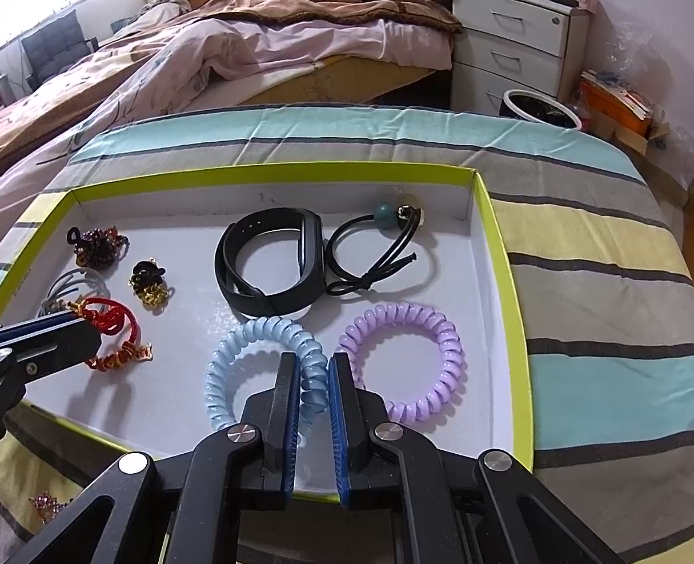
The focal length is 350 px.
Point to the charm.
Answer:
[113,329]

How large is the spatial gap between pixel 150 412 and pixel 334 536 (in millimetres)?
94

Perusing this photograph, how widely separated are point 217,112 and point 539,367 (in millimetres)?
329

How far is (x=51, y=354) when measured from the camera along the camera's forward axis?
10.1cm

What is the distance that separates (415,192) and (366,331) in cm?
8.1

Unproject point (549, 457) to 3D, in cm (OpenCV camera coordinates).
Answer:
(8.4, 7.0, 11.2)

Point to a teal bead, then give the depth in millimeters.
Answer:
(382, 216), 183 millimeters

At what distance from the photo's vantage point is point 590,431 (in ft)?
0.376

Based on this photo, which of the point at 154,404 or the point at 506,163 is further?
the point at 506,163

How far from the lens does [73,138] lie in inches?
17.20

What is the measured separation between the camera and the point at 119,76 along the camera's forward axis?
63.3 cm

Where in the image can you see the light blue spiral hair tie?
(221, 367)

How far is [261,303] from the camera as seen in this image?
147 mm

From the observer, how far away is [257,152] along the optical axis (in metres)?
0.249

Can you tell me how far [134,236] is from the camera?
0.200 meters

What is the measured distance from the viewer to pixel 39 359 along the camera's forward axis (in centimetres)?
9.6

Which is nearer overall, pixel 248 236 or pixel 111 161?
pixel 248 236

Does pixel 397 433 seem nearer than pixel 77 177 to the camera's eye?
Yes

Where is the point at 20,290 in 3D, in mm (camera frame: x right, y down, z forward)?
(-214, 7, 157)

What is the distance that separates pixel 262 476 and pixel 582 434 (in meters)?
0.130
